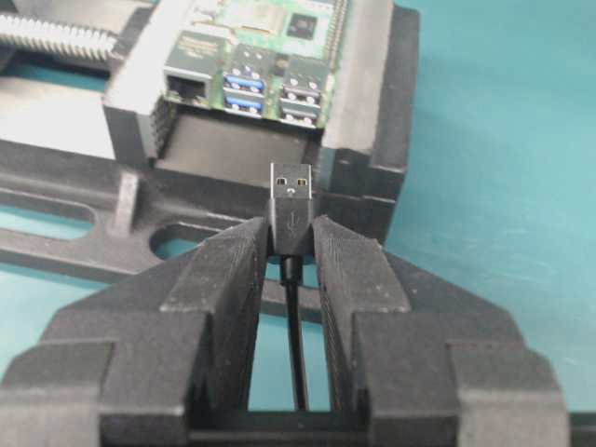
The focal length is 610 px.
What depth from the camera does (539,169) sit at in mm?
281

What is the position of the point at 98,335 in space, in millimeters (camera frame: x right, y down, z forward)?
(-26, 14, 79)

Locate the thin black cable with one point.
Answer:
[295, 345]

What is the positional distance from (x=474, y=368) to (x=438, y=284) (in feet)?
0.091

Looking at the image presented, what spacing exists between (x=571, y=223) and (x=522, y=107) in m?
0.082

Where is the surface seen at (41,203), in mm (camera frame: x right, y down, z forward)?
(-96, -11, 230)

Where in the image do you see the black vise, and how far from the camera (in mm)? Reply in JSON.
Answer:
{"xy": [372, 103], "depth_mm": 210}

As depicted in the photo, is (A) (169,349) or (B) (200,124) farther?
(B) (200,124)

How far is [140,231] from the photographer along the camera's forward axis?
22.0cm

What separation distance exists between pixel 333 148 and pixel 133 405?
140 mm

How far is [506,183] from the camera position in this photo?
0.893ft

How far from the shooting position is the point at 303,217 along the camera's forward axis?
168 mm

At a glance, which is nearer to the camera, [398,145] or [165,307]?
[165,307]

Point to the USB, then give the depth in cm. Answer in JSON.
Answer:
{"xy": [291, 199], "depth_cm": 16.9}

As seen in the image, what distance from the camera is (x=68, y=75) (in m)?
0.283

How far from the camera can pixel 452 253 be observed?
239 millimetres

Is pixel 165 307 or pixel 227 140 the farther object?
pixel 227 140

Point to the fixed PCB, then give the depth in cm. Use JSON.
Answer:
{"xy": [271, 56], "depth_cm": 19.4}

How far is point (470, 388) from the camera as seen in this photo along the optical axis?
0.068 meters

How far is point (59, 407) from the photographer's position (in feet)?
0.216

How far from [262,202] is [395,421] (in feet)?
0.520
